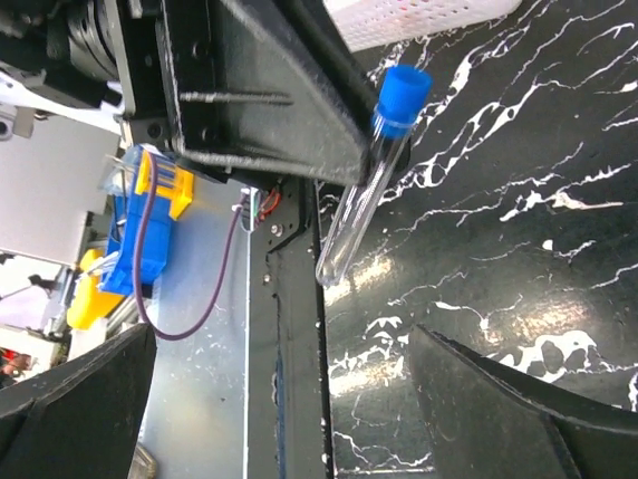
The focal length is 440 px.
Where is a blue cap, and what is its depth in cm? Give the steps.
Pixel: (406, 84)
Opposite edges: (380, 94), (421, 110)
Span in pixels = sqrt((421 - 380)**2 + (110 - 94)**2) = 44 px
Actual span ~ 1.2 cm
Distance from the camera = focal length * actual span / span in pixels = 440 * 1.2 / 44 = 12.0 cm
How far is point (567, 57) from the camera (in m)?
0.262
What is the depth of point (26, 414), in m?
0.075
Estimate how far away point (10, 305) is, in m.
2.962
